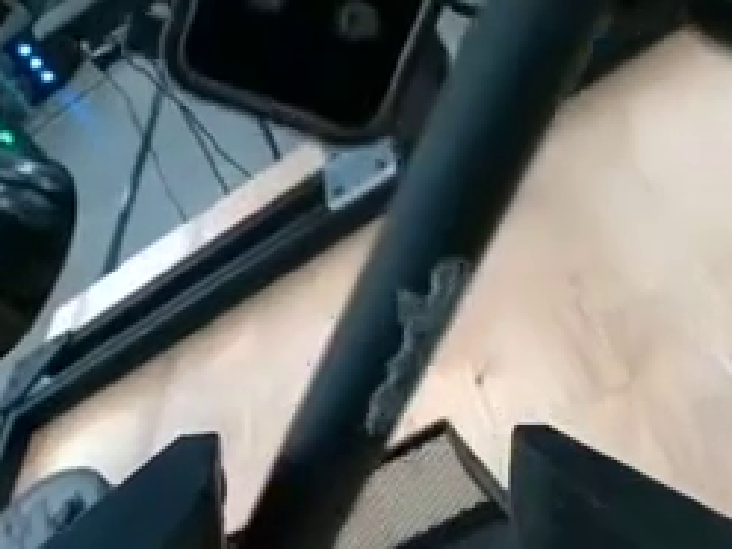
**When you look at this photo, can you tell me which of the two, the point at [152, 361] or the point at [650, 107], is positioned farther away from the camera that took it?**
My answer is the point at [152, 361].

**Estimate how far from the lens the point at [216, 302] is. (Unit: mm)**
638 mm.

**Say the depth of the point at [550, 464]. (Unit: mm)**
95 mm, roughly.

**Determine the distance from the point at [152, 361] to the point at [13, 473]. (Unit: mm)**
Looks like 123 mm.

